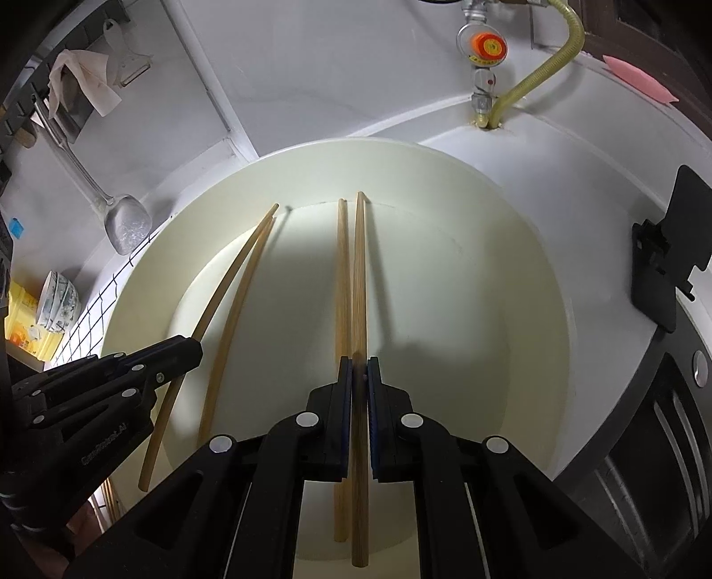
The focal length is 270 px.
<question>Find the distance between pixel (163, 247) and the camera. Tell me briefly.</question>
<answer>0.19 metres or so.</answer>
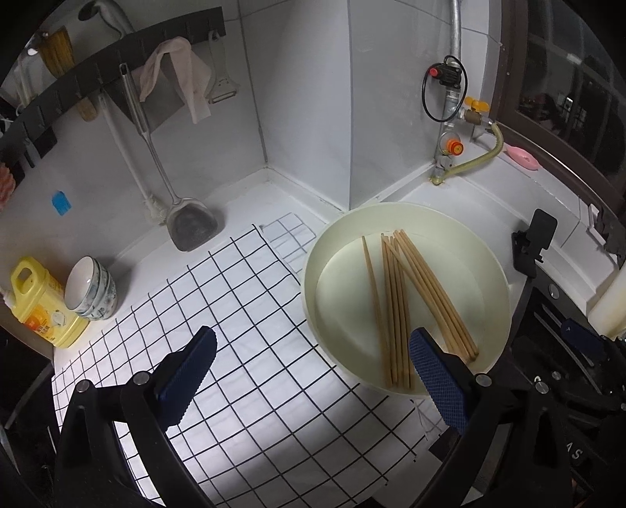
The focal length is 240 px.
<question>Find the distance between pixel (383, 289) and the camera. Tell me briefly.</question>
<answer>0.33 metres or so.</answer>
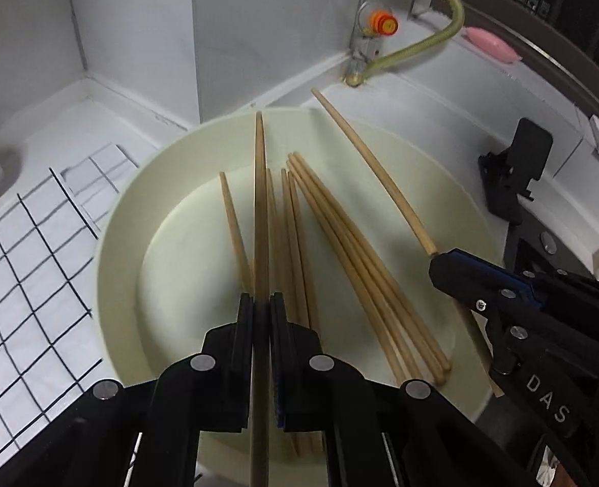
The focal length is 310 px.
<question>Find the distance between pixel (414, 355) and the camera. Tell me briefly.</question>
<answer>0.22 metres or so.</answer>
